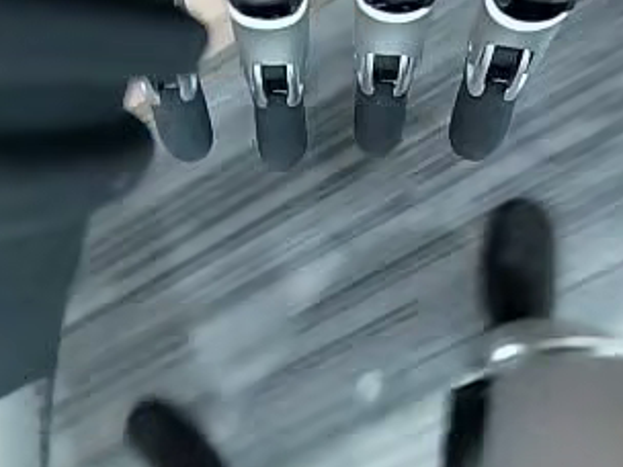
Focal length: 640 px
As far as I can tell, point (572, 74) is 59 centimetres from the camera.
The camera sees point (566, 205) at a depth of 59 centimetres.
Point (441, 316) sits 60 centimetres from the camera.
